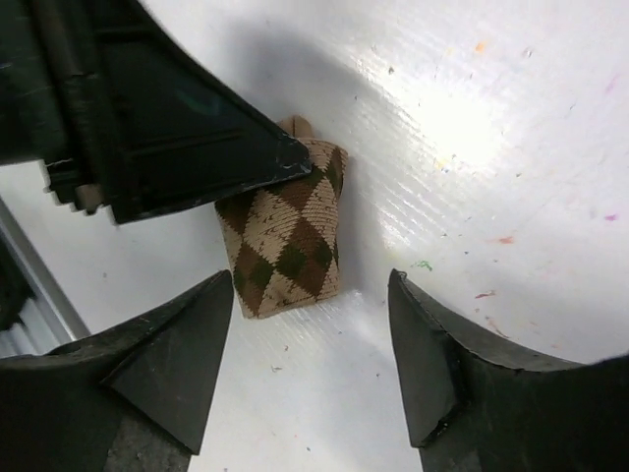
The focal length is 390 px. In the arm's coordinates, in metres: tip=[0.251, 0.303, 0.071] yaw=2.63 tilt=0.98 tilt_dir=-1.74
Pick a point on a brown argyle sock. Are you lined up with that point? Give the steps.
Brown argyle sock: at (280, 225)
Where the gripper would land if lowered straight down: (345, 275)
Gap right in the image ~ -0.021 m
Gap up in the image ~ 0.023 m
Image right, in the arm's axes = (cos(yaw), sin(yaw)) = (cos(2.63), sin(2.63)) = (-0.872, 0.490)
Image up, in the arm's axes = (-sin(yaw), cos(yaw)) = (-0.490, -0.872)
Move = gap right * image right + gap up * image up = -0.021 * (-0.872, 0.490) + 0.023 * (-0.490, -0.872) = (0.007, -0.030) m
Target = tip + move = (0.251, 0.303) + (0.007, -0.030) = (0.258, 0.273) m
Length of the move = sqrt(0.007**2 + (-0.030)**2) = 0.031 m
Lined up (within 0.02 m)? 0.031 >= 0.02, so no
